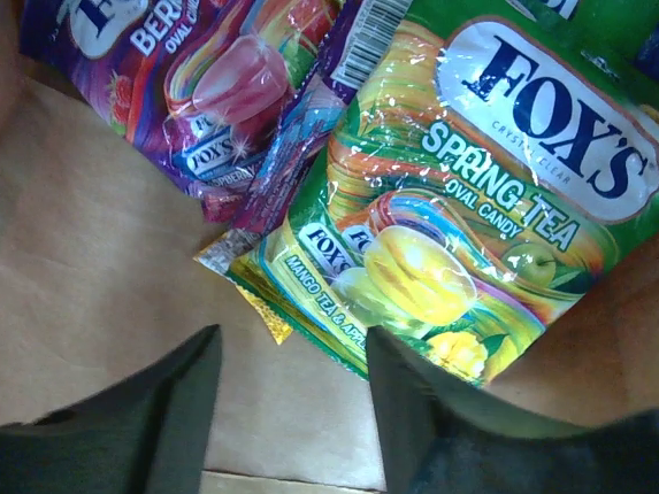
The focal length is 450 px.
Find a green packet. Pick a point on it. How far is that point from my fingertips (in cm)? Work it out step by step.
Where the fingertips would meet: pixel (292, 337), depth ≈ 14.9 cm
Green packet: pixel (483, 180), depth ≈ 16.7 cm
Forward = object depth - fingertip depth = 16.7 - 14.9 = 1.8 cm
Right of the fingertips ≈ 7.1 cm
Down from the fingertips ≈ -5.6 cm
Total distance = √(forward² + right² + down²) = √(1.8² + 7.1² + (-5.6)²) = 9.2 cm
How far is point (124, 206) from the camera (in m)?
0.221
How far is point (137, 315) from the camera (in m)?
0.213
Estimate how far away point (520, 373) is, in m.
0.224
